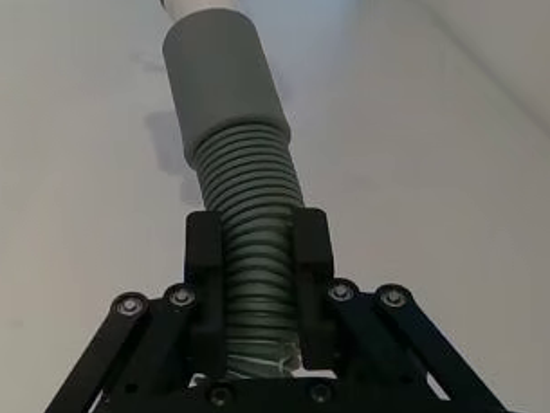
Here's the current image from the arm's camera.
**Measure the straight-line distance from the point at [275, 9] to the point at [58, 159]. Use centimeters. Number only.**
34.5

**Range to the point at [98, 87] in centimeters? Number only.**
47.2

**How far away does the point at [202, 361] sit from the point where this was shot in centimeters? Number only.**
16.4

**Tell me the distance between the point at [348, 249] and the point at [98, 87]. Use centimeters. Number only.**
20.1

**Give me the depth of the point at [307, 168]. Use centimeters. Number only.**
47.6

